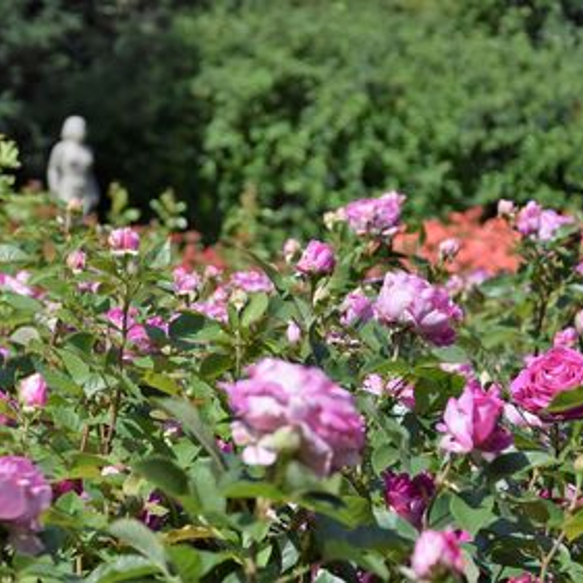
> Could you check which is nearer to the camera, the pink flower cluster near (x=295, y=418) or pixel (x=438, y=322)?
pink flower cluster near (x=295, y=418)
> Could you check which is nearer to the camera, the green leaf near (x=575, y=399) or pixel (x=320, y=474)?
pixel (x=320, y=474)
> Depth reading at pixel (x=295, y=434) in centimeters? Digits only.
152
> Distance of pixel (x=326, y=482) from the lens in centimeters? Digits only.
155
> How far apart, point to point, are the green leaf near (x=575, y=399) and the pink flower cluster near (x=295, y=418) in centimeters? Digits only.
33
